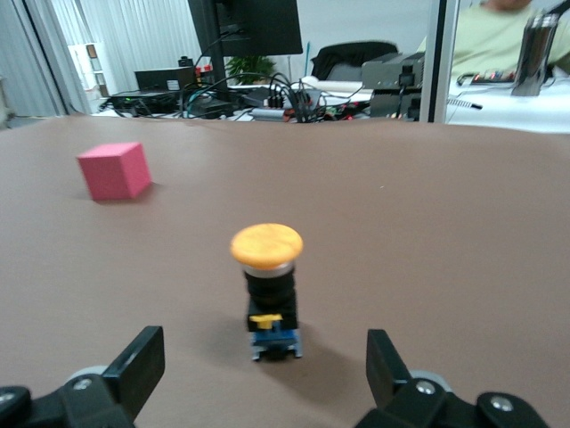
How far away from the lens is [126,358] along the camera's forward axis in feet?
0.397

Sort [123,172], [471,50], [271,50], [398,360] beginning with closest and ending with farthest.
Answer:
1. [398,360]
2. [123,172]
3. [271,50]
4. [471,50]

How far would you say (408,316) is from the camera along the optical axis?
0.736ft

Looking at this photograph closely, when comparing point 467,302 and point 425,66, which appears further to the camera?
point 425,66

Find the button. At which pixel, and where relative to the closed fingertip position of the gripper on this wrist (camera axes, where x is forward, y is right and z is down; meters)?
(267, 286), offset (0.015, 0.000, -0.027)

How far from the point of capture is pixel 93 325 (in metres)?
0.243

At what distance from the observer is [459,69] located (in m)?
1.333

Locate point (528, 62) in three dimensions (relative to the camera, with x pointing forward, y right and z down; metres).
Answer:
(0.839, 0.590, -0.380)

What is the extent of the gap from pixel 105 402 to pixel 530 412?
11.5cm

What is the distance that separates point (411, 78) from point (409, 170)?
1.063 feet

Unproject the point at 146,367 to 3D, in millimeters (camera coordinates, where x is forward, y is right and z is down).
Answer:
(132, -55, 58)

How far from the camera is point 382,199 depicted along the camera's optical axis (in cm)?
38.3

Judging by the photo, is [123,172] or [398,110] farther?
[398,110]

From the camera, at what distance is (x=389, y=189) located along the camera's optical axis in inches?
15.98

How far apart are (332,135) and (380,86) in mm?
186

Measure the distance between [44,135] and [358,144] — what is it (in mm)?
829

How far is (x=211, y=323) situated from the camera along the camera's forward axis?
0.776 ft

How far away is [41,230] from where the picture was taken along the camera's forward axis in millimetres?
390
